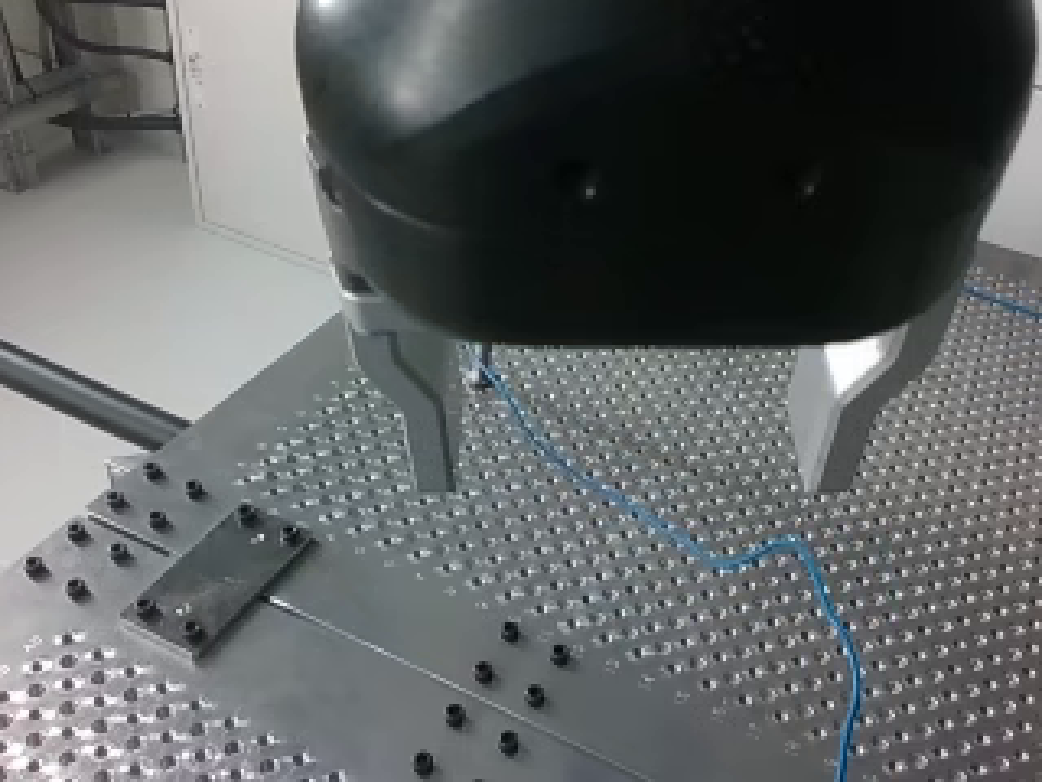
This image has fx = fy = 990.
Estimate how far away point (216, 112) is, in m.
1.887
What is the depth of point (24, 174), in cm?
211.9
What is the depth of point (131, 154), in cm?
229.9
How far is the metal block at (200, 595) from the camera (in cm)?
55.3
